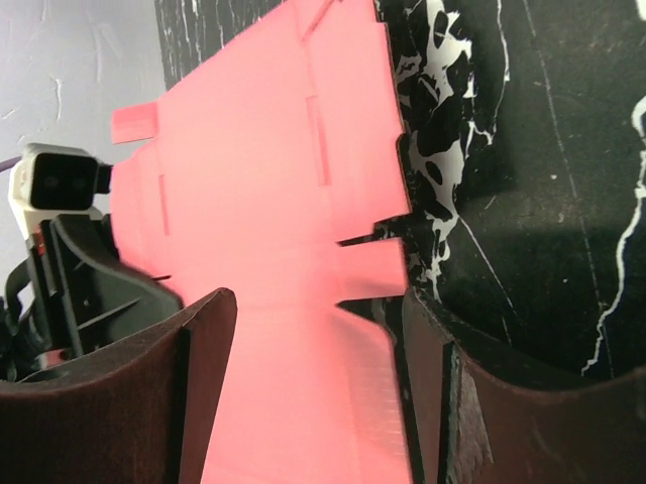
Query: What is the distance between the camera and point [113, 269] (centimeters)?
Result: 26.4
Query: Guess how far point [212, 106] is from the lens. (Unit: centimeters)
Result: 21.0
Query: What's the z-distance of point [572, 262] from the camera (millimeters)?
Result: 102
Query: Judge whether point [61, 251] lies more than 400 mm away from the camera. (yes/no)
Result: no
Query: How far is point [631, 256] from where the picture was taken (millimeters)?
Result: 90
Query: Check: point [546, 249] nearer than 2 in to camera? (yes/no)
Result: no
